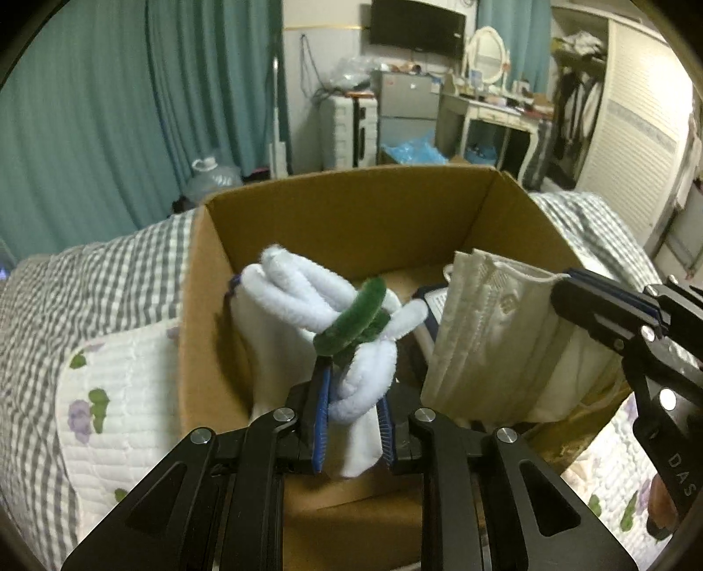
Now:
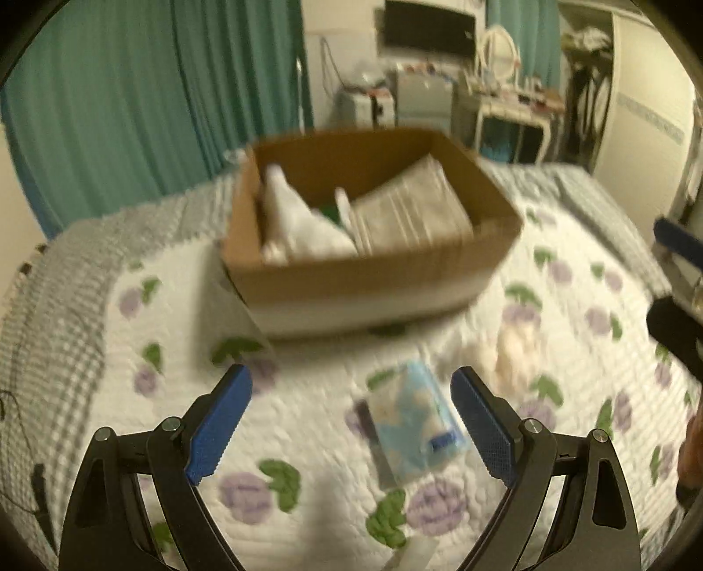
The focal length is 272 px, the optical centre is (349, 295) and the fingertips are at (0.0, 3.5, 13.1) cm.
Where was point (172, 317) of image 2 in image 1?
[134, 457]
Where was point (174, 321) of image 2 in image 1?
[138, 464]
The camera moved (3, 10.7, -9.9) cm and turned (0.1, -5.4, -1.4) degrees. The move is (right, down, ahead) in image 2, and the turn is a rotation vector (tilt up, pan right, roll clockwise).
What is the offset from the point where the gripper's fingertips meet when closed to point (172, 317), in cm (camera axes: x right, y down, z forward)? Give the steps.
Match in image 1: (134, 457)
Lens distortion: too large to triangulate
Estimated depth ≈ 25.4 cm
Right of the camera ≈ -19.6 cm
Down from the camera ≈ 2.4 cm
From the fingertips = (right, down, depth) − fingertips = (-19.6, 2.4, 25.4) − (0.0, 3.5, 13.1) = (-19.6, -1.1, 12.3) cm
Is that point where the fingertips would close? no
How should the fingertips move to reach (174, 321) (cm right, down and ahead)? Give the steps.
Match in image 1: (138, 464)
Lens distortion: too large to triangulate
Estimated depth ≈ 25.2 cm
Right of the camera ≈ -19.1 cm
Down from the camera ≈ 2.8 cm
From the fingertips = (right, down, depth) − fingertips = (-19.1, 2.8, 25.2) − (0.0, 3.5, 13.1) = (-19.1, -0.7, 12.1) cm
Is that point where the fingertips would close? no
